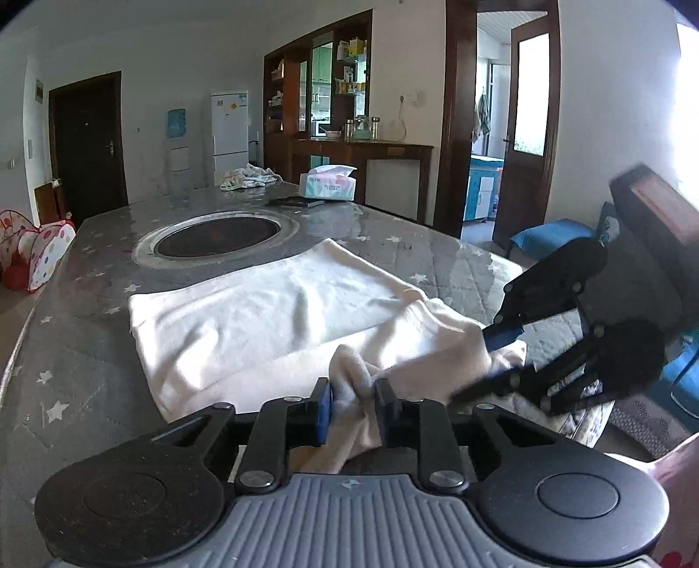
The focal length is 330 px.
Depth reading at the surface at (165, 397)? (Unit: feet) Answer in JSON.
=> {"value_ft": 0.6}
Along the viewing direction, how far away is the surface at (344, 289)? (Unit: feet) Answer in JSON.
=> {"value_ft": 1.2}
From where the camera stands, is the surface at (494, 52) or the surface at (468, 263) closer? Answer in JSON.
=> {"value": "surface at (468, 263)"}
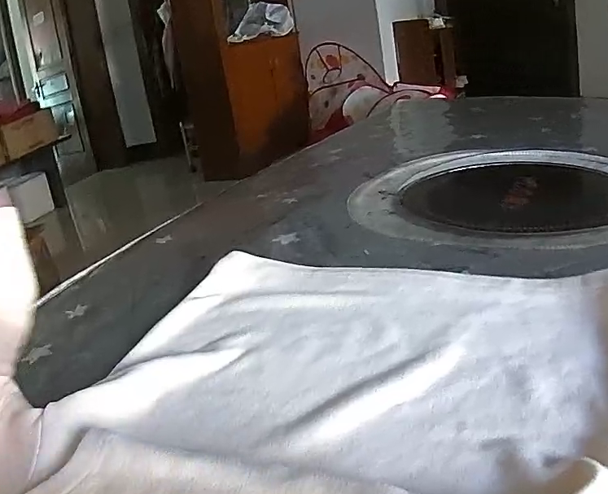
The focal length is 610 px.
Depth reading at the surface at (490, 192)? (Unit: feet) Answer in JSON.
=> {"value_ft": 1.8}
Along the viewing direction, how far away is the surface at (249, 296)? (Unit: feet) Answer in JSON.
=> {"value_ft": 1.3}
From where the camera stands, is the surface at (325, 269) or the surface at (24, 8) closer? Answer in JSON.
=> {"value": "surface at (325, 269)"}
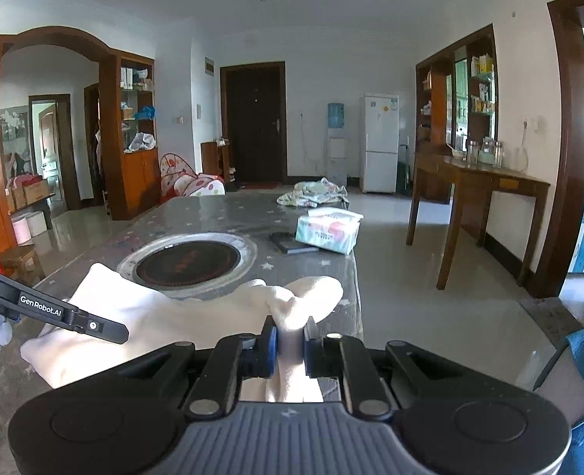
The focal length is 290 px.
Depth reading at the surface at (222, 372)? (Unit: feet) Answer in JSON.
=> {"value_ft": 0.2}
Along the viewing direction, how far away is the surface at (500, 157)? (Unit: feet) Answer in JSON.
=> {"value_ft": 5.4}
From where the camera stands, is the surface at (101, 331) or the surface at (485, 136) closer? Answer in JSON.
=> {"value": "surface at (101, 331)"}
